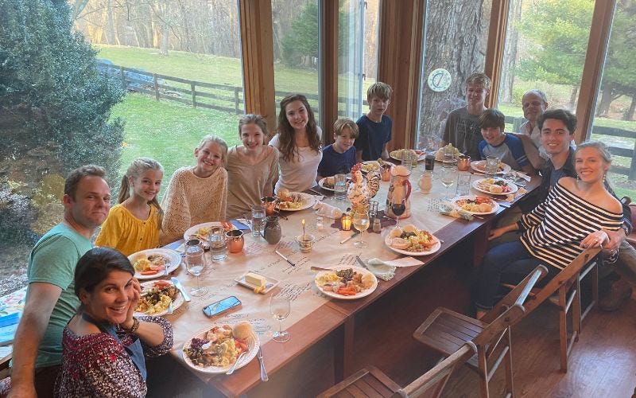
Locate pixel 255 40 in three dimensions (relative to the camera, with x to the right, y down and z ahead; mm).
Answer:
(-504, -1274, 3594)

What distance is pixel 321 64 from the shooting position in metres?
4.37

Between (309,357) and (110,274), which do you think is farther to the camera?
(309,357)

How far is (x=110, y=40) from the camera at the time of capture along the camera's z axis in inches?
110

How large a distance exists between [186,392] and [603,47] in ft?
13.1

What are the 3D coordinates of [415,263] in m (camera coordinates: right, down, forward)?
(0.46, 0.31, 2.12)

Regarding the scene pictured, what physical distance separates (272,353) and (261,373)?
0.32 feet

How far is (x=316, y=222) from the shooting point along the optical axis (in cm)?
255

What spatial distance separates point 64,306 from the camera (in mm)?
1661

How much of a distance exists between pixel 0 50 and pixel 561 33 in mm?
4161

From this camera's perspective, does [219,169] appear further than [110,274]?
Yes

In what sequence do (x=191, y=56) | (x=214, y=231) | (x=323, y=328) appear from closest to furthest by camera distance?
(x=323, y=328)
(x=214, y=231)
(x=191, y=56)

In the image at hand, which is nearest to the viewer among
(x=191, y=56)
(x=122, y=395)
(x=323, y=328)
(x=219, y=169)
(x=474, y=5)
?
(x=122, y=395)

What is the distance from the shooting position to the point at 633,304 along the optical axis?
3.10 m

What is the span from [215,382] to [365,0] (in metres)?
4.17

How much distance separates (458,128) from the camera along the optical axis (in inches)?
161

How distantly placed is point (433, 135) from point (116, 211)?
12.2 feet

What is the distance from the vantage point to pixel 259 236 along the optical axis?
236cm

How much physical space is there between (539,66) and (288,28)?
2.33 m

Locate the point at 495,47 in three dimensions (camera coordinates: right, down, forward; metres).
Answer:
(1.69, -1.44, 4.23)

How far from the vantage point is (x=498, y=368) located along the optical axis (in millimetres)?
2465

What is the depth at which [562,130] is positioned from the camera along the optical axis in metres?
2.94

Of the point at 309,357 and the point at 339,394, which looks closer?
the point at 339,394
